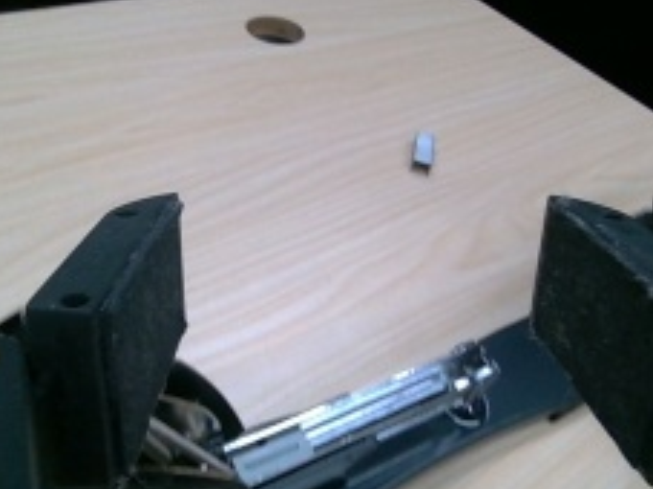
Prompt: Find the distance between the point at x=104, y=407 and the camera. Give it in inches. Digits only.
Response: 3.0

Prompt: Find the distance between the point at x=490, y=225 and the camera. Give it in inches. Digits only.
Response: 15.6

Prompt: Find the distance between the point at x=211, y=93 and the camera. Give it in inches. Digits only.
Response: 17.1

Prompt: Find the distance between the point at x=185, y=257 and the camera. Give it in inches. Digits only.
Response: 12.9

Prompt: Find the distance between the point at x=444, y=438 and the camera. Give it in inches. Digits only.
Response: 10.4

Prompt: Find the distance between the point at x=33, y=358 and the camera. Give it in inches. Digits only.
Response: 2.9

